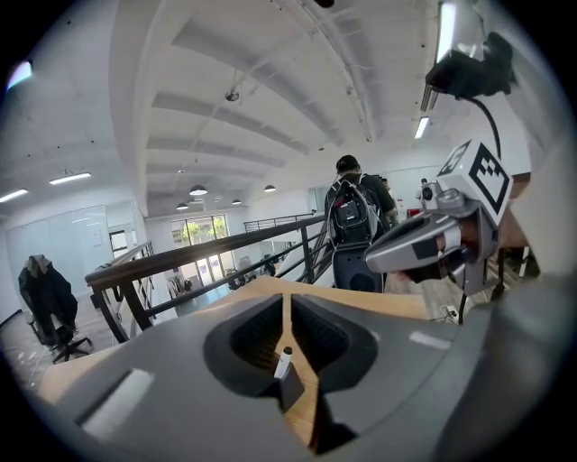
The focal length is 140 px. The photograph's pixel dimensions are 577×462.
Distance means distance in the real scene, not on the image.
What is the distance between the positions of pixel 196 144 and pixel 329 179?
477.5cm

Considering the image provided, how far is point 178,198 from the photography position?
16.337 feet

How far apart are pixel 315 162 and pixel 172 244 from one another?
7.055m

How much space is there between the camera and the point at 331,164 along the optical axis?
4.966 metres

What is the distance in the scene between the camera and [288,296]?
564mm

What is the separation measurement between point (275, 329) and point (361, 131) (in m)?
5.578

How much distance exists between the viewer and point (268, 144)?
422.0 centimetres

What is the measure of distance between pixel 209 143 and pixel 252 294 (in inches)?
181.45

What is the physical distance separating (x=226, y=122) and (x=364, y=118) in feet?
11.299

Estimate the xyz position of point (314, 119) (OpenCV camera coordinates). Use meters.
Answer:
(0.637, -2.920, 2.923)

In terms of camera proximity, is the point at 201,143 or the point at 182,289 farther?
the point at 182,289

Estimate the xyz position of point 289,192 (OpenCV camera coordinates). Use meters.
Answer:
(0.010, -1.752, 5.929)

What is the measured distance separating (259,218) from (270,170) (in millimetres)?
2404

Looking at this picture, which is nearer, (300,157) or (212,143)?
(212,143)

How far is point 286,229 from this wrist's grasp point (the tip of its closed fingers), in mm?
1096

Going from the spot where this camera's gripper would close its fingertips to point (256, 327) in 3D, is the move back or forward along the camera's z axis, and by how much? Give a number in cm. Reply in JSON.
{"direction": "back", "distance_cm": 3.5}

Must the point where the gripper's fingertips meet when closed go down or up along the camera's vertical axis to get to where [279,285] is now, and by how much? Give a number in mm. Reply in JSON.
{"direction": "down", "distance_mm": 225}

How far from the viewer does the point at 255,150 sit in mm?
4421

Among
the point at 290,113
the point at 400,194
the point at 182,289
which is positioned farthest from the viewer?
the point at 182,289

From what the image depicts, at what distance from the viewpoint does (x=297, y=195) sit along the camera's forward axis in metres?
5.866

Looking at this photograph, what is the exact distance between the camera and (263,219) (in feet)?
21.186

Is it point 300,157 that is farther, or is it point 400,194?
point 300,157

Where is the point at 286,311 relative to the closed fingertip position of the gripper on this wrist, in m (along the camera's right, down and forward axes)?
(-0.020, 0.241, 0.351)

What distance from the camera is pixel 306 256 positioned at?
56.64 inches

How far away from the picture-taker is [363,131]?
3.357 metres

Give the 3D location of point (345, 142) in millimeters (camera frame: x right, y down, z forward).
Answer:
(2153, -3454, 4468)

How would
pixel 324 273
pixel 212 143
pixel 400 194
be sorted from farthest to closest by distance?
pixel 400 194 > pixel 212 143 > pixel 324 273
